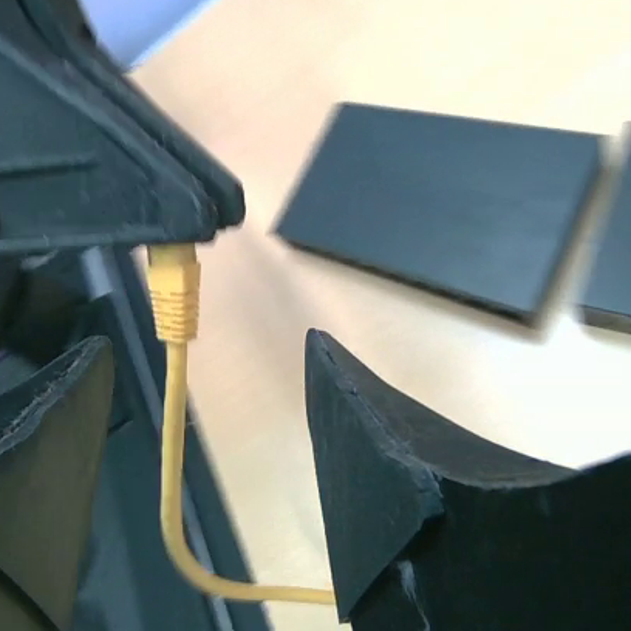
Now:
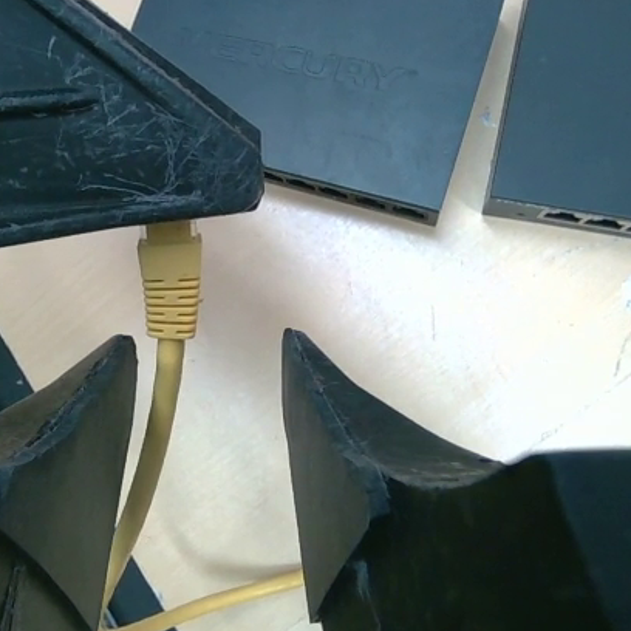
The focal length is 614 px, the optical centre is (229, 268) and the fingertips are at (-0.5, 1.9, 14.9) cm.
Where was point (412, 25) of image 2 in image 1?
[520, 166]
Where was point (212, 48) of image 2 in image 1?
[366, 179]
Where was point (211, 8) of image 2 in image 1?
[370, 150]
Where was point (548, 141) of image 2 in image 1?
out of view
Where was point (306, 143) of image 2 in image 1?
[428, 255]
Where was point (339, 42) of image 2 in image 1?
[461, 178]
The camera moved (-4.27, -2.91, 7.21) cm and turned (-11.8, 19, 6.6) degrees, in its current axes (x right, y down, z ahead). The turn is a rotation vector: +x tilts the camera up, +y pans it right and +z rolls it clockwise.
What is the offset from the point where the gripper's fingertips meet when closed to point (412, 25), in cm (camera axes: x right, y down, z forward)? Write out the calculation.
In image 1: (520, 166)
Lens distortion: small
With the camera's turn undone = (520, 166) rotated by (11.8, -19, -6.6) degrees = (287, 24)
Parallax in x = 287 - 412 = -125 px
Pixels from centre = 287 - 229 = 58 px
Depth = (focal length * move right - pixels from centre * move ahead) / parallax = (614 * (-4.27) - 58 * 7.21) / (-125) = (-2621.78 - 418.18) / (-125) = -3039.96 / (-125) = 24.3 cm
Right of the camera = (x - centre x) * depth / focal length = (412 - 229) * 24.3 / 614 = 7.2 cm
Down from the camera = (y - centre y) * depth / focal length = (25 - 268) * 24.3 / 614 = -9.6 cm
Offset = (right, down, depth) - fingertips = (7.2, -9.6, 24.3) - (-0.5, 1.9, 14.9) = (7.7, -11.5, 9.4) cm
Between the fingers? no
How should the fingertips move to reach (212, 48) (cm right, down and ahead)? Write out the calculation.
In image 1: (366, 179)
Lens distortion: small
With the camera's turn undone = (366, 179) rotated by (11.8, -19, -6.6) degrees = (142, 42)
Parallax in x = 142 - 212 = -70 px
Pixels from centre = 142 - 229 = -87 px
Depth = (focal length * move right - pixels from centre * move ahead) / parallax = (614 * (-4.27) - (-87) * 7.21) / (-70) = (-2621.78 - (-627.27)) / (-70) = -1994.51 / (-70) = 28.5 cm
Right of the camera = (x - centre x) * depth / focal length = (212 - 229) * 28.5 / 614 = -0.8 cm
Down from the camera = (y - centre y) * depth / focal length = (48 - 268) * 28.5 / 614 = -10.2 cm
Offset = (right, down, depth) - fingertips = (-0.8, -10.2, 28.5) - (-0.5, 1.9, 14.9) = (-0.3, -12.1, 13.6) cm
Between the fingers? no
